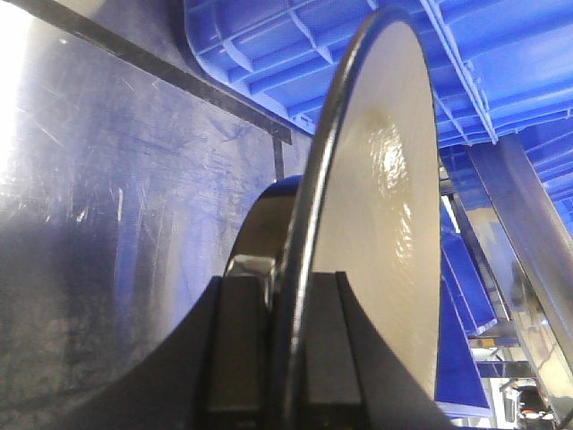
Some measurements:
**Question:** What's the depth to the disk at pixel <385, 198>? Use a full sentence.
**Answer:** The image puts the disk at pixel <385, 198> at a depth of 8.3 inches.

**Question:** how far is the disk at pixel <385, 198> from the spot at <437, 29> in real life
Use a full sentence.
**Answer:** A string stretched from the spot at <437, 29> to the disk at pixel <385, 198> would measure 5.1 inches.

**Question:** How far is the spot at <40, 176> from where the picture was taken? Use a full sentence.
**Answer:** Looking through the camera, the spot at <40, 176> is about 8.5 inches away.

